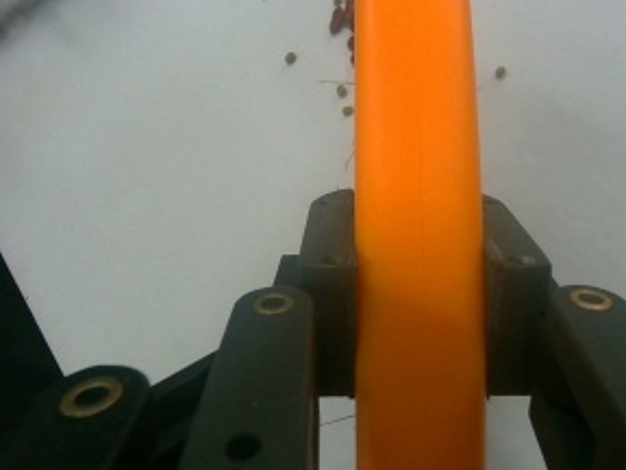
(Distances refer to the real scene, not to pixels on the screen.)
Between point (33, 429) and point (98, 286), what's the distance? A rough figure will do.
It's about 20 centimeters.

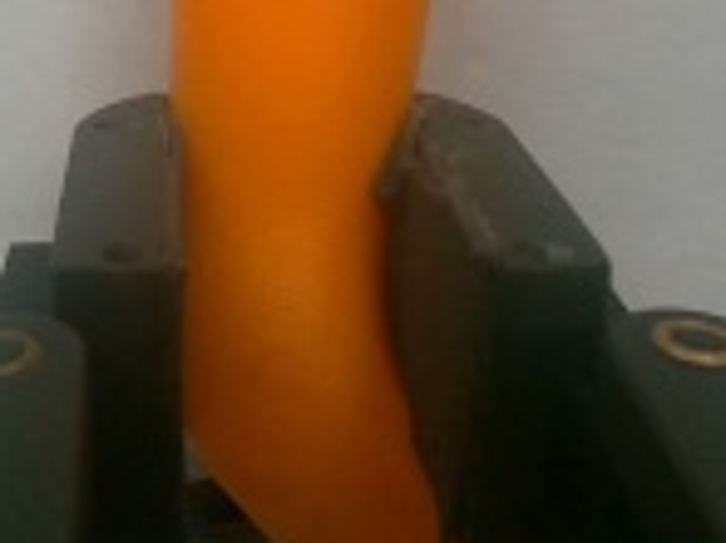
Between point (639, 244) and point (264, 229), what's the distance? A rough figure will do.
It's about 5 centimeters.

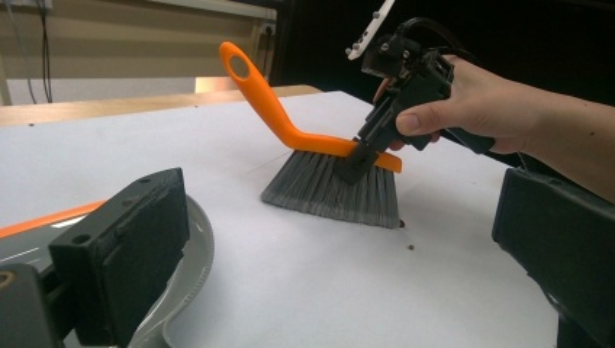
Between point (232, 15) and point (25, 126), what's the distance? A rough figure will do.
It's about 157 centimeters.

